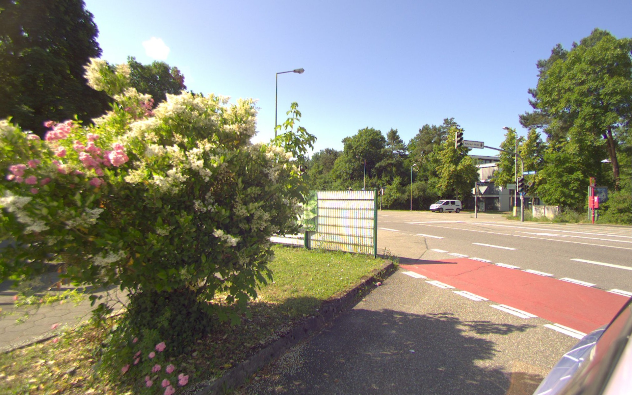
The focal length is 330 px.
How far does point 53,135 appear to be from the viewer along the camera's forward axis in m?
2.24

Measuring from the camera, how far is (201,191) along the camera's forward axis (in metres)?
2.87

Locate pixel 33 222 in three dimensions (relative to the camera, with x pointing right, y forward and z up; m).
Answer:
(-1.63, 1.91, -0.16)

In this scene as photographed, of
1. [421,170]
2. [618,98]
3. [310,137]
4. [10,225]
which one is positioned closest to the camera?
[10,225]

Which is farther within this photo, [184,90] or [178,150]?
[184,90]

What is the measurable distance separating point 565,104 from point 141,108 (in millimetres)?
34822

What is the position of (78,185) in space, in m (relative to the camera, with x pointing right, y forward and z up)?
(-1.35, 1.89, 0.04)

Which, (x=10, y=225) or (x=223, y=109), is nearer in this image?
(x=10, y=225)

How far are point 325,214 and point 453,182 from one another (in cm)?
5011

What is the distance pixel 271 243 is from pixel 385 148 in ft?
183

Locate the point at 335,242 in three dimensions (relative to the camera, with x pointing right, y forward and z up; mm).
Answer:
(576, 7976, -1148)

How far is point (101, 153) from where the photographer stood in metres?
2.12

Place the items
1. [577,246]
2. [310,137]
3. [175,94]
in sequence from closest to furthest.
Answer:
[175,94]
[310,137]
[577,246]

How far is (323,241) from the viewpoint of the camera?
8063mm

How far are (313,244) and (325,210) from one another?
2.93ft

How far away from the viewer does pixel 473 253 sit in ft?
27.0

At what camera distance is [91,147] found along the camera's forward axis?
2.10 metres

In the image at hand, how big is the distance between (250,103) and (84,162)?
1.25 metres

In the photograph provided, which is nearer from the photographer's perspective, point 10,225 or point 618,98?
point 10,225

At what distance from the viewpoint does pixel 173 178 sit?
228 centimetres

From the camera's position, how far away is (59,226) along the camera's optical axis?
2090 mm

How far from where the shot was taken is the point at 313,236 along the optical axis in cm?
830

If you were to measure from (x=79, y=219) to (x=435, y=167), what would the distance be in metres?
57.9
